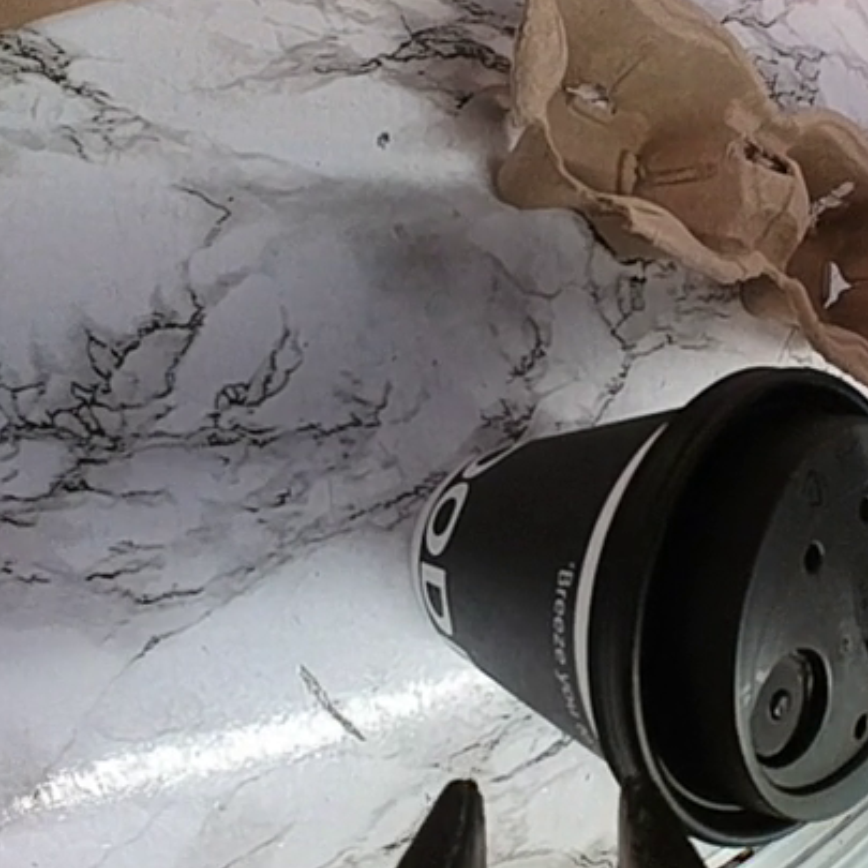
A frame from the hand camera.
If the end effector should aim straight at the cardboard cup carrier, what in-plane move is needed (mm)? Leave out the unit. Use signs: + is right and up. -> (52, 75)
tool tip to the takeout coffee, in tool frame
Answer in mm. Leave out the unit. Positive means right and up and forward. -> (21, 23, 16)
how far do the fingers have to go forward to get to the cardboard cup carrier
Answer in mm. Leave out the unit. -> 181
